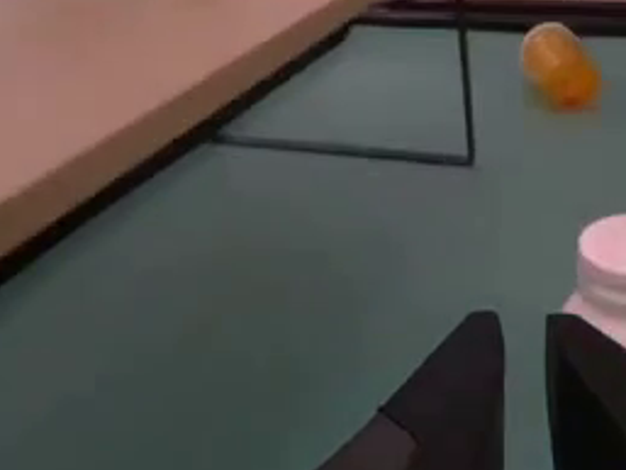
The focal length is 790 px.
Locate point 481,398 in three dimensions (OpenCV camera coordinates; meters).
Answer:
(0.017, 0.016, 0.077)

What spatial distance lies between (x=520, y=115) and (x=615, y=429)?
19.51 inches

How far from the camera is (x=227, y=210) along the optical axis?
489mm

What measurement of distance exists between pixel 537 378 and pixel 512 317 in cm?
4.3

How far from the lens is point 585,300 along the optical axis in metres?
0.250

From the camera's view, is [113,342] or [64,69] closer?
[64,69]

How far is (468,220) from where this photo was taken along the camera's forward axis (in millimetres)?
433

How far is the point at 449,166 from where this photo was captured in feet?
1.613

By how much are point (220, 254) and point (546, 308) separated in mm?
182

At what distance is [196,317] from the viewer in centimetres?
40.0

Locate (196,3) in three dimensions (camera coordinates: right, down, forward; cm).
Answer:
(-4.6, -9.5, 33.3)

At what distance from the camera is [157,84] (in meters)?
0.252

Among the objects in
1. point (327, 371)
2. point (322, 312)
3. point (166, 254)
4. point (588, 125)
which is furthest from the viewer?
point (588, 125)

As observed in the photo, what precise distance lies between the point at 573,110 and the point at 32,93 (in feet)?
1.272

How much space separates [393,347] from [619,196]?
17.4 centimetres

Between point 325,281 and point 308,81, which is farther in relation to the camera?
point 308,81

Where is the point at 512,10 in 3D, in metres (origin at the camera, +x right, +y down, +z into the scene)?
(0.189, -0.213, 0.724)

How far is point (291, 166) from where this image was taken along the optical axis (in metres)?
0.525

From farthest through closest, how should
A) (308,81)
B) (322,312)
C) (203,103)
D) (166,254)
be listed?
(308,81)
(166,254)
(322,312)
(203,103)

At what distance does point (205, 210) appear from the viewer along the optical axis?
49.4 centimetres

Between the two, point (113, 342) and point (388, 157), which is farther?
point (388, 157)

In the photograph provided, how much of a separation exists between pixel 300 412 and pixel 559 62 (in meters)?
0.335

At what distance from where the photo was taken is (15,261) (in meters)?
0.463
